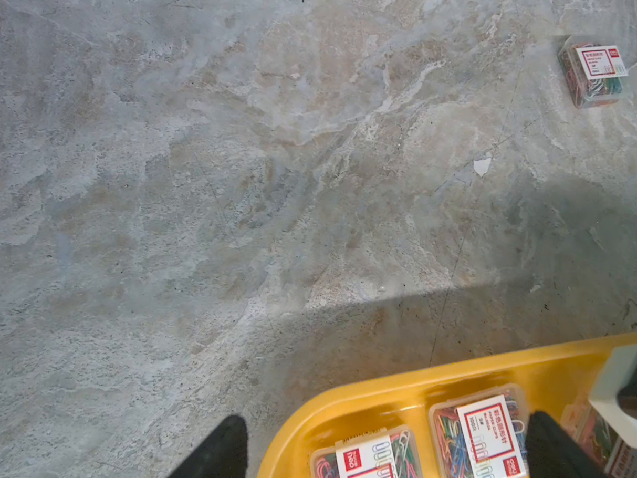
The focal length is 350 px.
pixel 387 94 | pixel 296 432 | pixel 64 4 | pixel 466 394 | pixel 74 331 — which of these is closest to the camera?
pixel 296 432

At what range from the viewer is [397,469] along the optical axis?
222 mm

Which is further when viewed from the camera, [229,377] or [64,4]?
[64,4]

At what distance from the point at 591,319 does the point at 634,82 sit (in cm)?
25.8

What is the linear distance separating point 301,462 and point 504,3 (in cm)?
45.1

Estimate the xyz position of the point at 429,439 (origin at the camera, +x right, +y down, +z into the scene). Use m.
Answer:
(0.080, 0.133, 0.245)

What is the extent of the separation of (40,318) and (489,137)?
37.5cm

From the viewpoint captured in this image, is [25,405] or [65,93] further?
[65,93]

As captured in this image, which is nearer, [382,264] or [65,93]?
[382,264]

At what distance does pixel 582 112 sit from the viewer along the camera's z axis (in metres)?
0.31

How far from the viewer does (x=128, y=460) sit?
25.8cm

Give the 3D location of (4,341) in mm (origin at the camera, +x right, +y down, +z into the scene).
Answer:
(-202, 62, 280)

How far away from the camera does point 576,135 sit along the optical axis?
30.8 centimetres

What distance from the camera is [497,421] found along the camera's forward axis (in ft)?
0.73

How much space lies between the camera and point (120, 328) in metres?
0.28

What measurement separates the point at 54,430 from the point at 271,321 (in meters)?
0.14

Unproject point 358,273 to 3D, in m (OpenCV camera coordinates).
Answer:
(0.034, 0.026, 0.283)

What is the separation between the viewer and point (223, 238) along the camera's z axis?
0.29 m

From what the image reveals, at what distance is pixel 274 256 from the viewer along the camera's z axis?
0.29 metres

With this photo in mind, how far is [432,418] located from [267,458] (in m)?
0.11

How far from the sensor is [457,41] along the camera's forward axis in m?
0.34

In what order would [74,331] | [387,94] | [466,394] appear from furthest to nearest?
[387,94] > [74,331] > [466,394]

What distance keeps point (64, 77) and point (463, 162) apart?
34.3 centimetres
